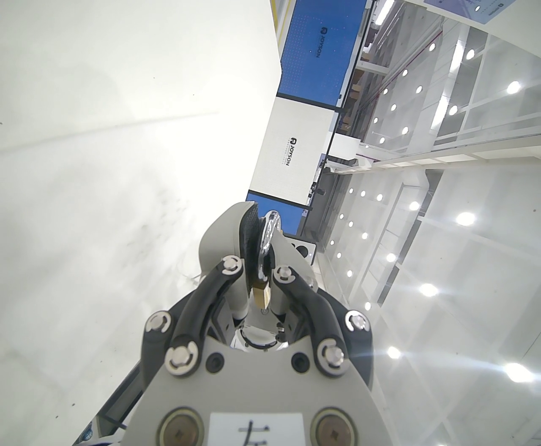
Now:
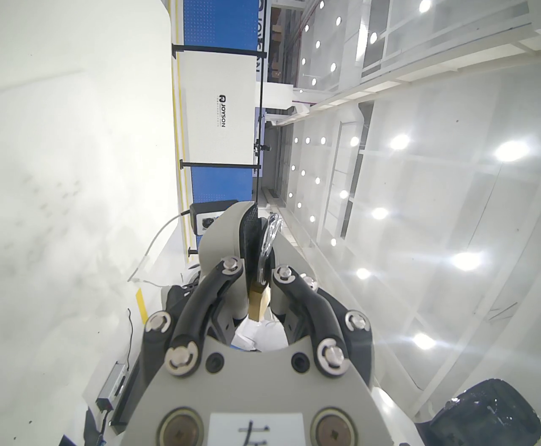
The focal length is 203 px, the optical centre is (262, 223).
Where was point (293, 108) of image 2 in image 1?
[355, 160]
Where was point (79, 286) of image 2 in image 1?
[153, 290]
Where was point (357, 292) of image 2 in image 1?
[381, 372]
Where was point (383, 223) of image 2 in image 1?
[430, 301]
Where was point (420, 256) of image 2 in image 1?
[466, 353]
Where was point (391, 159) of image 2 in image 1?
[452, 233]
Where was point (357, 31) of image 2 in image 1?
[437, 101]
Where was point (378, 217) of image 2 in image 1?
[426, 294]
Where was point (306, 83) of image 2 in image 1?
[374, 140]
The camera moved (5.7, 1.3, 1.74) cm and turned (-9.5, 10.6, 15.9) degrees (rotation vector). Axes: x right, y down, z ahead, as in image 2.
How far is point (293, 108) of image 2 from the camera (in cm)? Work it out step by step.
Match in image 1: (355, 160)
Lens distortion: small
Without the rotation = (355, 160) rotated by (9.5, -10.6, -15.9) degrees = (293, 107)
Shift in y = 107 − 108 = -1 px, too small to triangulate
Estimated depth ≈ 1171.3 cm
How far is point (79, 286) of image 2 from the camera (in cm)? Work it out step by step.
Match in image 1: (153, 290)
Lens distortion: too large to triangulate
Estimated depth ≈ 24.2 cm
